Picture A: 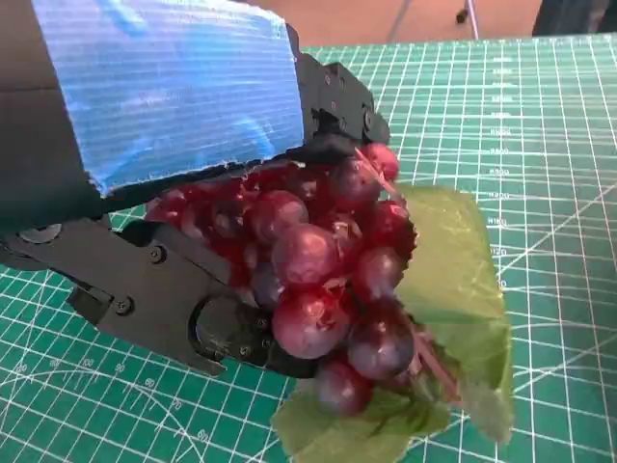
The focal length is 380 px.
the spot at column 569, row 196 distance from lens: 0.166 meters
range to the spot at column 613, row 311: 0.130 meters
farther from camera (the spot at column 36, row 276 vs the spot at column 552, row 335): the spot at column 36, row 276
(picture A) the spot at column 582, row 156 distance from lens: 0.178 meters
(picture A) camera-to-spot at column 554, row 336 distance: 0.128 meters
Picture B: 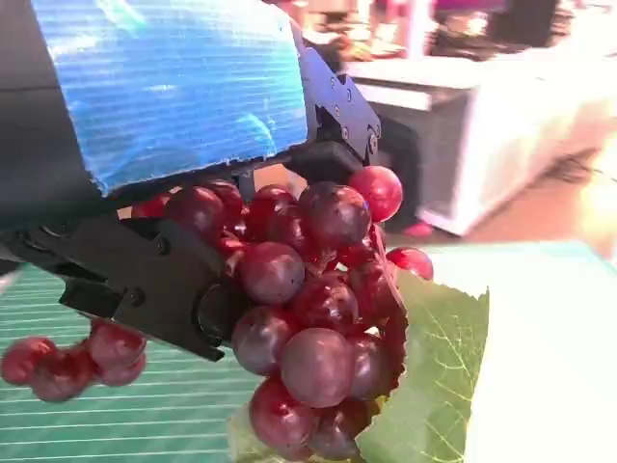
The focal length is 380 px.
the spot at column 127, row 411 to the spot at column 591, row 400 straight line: 0.301 meters
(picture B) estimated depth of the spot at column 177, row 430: 0.236 meters
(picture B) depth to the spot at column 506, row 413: 0.233 meters
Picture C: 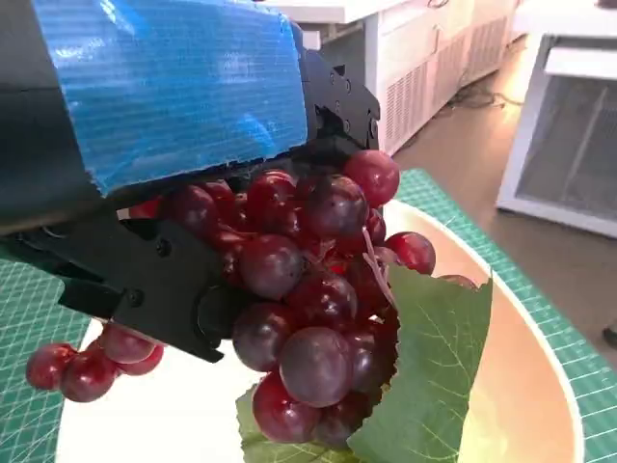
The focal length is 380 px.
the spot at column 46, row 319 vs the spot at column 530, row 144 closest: the spot at column 46, row 319
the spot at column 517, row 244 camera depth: 1.297 meters
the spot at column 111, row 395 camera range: 0.195 meters
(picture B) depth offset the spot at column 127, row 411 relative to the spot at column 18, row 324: -0.070 meters
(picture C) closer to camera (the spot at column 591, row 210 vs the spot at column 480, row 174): the spot at column 591, row 210
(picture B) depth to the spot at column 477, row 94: 1.433 meters
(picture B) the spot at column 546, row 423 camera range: 0.227 meters
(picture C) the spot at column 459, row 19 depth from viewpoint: 1.925 meters
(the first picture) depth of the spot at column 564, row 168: 0.176 meters
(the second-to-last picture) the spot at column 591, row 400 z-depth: 0.239 meters
